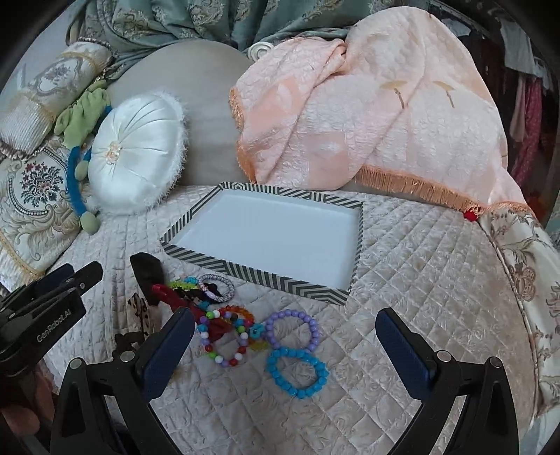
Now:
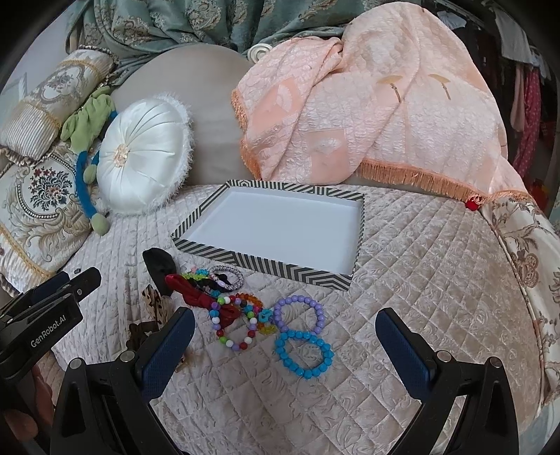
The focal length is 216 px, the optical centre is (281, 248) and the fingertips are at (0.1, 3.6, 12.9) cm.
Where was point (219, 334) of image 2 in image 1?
[207, 349]
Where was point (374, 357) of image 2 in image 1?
[370, 376]
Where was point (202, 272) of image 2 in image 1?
[191, 280]
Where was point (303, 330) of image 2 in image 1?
[297, 347]
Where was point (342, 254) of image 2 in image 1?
[339, 266]
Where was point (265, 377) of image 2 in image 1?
[257, 395]
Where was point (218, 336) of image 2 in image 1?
[206, 351]
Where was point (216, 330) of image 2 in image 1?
[204, 345]
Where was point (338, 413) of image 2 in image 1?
[332, 433]
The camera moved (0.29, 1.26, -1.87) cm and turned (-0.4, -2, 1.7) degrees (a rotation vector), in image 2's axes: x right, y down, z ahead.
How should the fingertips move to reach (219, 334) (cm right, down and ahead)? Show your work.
Match in image 1: (207, 349)
Lens distortion: too large to triangulate
Depth ≈ 24.5 cm
Right of the camera ≈ -7.7 cm
Down from the camera ≈ 10.6 cm
Offset = (right, down, depth) - fingertips = (-7.7, 10.6, 24.5) - (0.1, 3.6, 12.9) = (-7.8, 7.0, 11.6) cm
Between the fingers? no
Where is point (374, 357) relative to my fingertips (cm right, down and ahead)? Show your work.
Match in image 1: (370, 376)
Lens distortion: too large to triangulate
Depth ≈ 21.8 cm
Right of the camera ≈ 11.1 cm
Down from the camera ≈ 13.1 cm
Offset = (right, down, depth) - fingertips = (11.1, 13.1, 21.8) - (0.1, 3.6, 12.9) = (11.0, 9.5, 8.9) cm
Between the fingers? no
